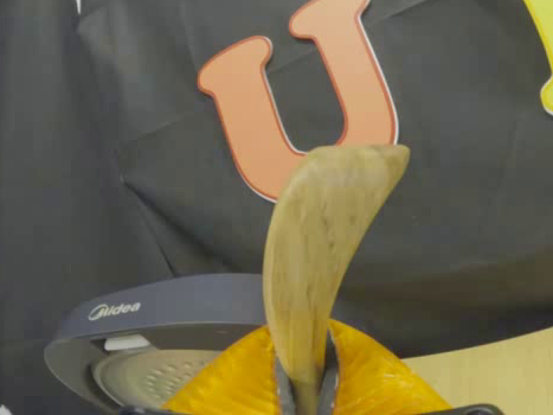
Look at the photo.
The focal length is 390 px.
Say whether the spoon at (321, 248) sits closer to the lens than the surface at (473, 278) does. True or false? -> True.
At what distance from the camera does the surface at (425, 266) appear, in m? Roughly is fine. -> Approximately 0.55 m.
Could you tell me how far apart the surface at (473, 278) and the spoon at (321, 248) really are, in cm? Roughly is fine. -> Approximately 52 cm.
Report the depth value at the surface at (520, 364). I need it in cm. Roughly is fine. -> Approximately 44 cm.
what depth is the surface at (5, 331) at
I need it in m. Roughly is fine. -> Approximately 0.75 m.
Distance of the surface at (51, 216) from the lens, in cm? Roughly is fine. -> Approximately 76 cm.
